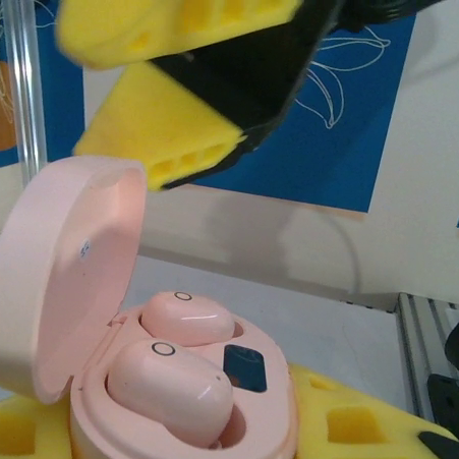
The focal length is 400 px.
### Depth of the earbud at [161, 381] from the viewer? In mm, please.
About 61 mm.

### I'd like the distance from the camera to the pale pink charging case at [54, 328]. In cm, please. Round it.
About 7 cm.

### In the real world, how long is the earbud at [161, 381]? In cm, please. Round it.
About 2 cm.

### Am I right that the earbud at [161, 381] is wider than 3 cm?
No.

